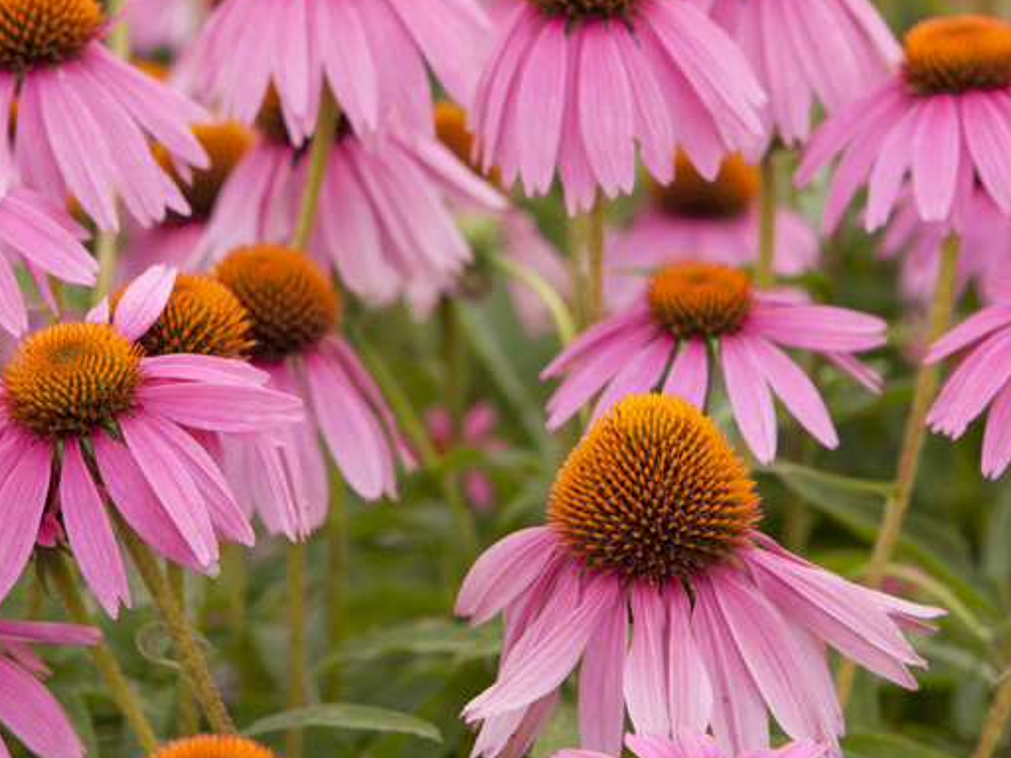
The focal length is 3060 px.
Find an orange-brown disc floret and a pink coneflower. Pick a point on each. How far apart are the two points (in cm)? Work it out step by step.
Orange-brown disc floret: at (652, 492), depth ≈ 52.2 cm
Pink coneflower: at (668, 603), depth ≈ 53.1 cm
Gap in the image plane ≈ 2.0 cm
Depth gap = 53.1 − 52.2 = 0.9 cm
Straight-line distance = √(gap in the image plane² + depth gap²) = √(2.0² + 0.9²) = 2.2 cm
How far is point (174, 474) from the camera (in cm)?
52.5
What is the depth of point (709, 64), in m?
0.605
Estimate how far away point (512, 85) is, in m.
0.618
